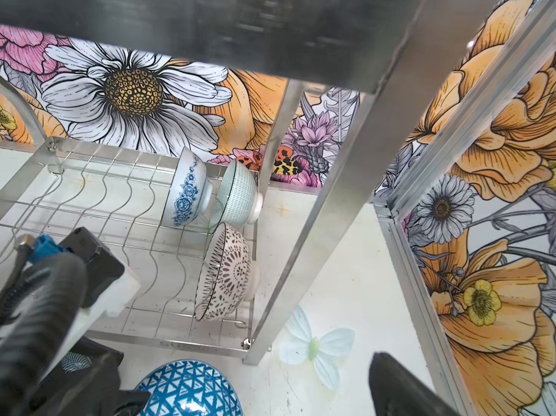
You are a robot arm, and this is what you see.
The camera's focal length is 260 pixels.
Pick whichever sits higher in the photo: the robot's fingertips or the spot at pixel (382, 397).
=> The robot's fingertips
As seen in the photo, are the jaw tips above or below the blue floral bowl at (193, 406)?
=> Above
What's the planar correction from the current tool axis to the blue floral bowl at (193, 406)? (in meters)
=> Left by 0.046 meters; down by 0.171 meters
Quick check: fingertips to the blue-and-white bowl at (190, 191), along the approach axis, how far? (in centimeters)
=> About 26.9 centimeters
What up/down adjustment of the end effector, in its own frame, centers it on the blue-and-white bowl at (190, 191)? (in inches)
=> Down by 1.5 inches
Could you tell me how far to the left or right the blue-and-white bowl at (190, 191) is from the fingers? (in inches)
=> Left by 2.7 inches
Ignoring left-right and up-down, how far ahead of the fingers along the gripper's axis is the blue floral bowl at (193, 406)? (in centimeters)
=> About 8.4 centimeters
